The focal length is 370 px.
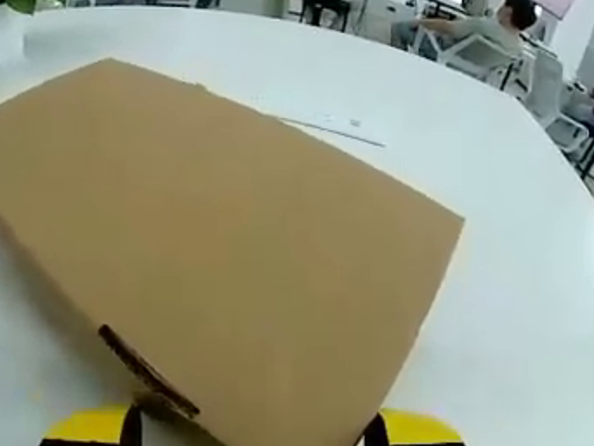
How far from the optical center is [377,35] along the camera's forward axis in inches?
106.07

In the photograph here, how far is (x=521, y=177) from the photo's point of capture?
50.0 cm

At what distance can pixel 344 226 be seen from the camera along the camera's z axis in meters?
0.158

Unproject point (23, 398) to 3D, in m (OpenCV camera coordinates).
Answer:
(-0.149, 0.098, 0.143)

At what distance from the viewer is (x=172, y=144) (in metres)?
0.176

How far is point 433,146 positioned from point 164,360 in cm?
48.2

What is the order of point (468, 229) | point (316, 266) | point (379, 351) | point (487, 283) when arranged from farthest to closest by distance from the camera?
point (468, 229) > point (487, 283) > point (316, 266) > point (379, 351)

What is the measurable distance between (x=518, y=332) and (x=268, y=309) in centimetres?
24.6

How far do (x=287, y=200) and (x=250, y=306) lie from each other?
58 millimetres

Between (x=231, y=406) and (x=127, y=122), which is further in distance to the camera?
(x=127, y=122)

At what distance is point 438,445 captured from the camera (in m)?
0.079

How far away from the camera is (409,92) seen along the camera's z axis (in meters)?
0.685

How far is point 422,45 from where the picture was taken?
2.212m

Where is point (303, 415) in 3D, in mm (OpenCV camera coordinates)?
(3, 55, 95)

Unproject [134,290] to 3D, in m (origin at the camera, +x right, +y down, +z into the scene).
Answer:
(-0.055, 0.023, 0.114)

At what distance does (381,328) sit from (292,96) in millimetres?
476

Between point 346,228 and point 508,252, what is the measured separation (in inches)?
10.65

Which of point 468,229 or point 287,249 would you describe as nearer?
point 287,249

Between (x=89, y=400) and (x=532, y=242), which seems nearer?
(x=89, y=400)

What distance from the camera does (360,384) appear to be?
0.103 meters

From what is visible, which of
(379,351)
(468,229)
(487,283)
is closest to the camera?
(379,351)

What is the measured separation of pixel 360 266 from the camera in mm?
141

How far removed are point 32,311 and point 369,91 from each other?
2.021 feet
